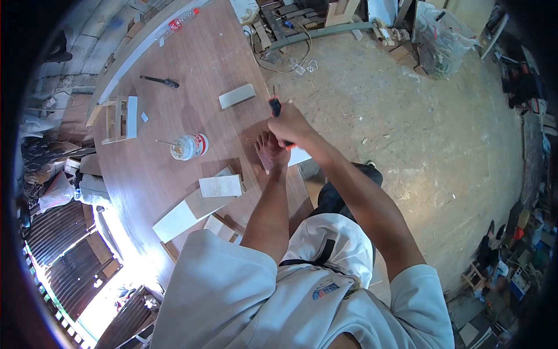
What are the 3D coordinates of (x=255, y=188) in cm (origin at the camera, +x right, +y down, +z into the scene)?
(-11.4, 2.6, 60.7)

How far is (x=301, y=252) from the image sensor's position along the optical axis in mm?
432

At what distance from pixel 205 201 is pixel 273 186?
13.07 inches

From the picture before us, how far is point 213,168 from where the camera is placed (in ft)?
1.98

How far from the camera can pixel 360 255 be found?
1.573 ft

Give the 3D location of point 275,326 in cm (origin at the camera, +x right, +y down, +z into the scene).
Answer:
(-1.4, 14.6, 13.5)

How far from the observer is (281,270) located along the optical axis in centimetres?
33.5

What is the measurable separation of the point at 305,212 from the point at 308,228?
0.465ft

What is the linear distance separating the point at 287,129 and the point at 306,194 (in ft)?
1.05

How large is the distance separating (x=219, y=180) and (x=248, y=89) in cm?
30.6

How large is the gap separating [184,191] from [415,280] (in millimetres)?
771

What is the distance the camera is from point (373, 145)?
1.25 m

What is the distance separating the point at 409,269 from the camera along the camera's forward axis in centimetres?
20.1

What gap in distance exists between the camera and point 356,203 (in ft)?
0.96

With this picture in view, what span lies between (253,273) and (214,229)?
0.52 meters

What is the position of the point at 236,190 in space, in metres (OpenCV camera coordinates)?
(-0.169, 0.033, 0.562)

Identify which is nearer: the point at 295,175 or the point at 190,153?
the point at 190,153

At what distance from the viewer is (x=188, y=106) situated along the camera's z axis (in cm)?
55.2

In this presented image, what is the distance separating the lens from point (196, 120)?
57.0 cm
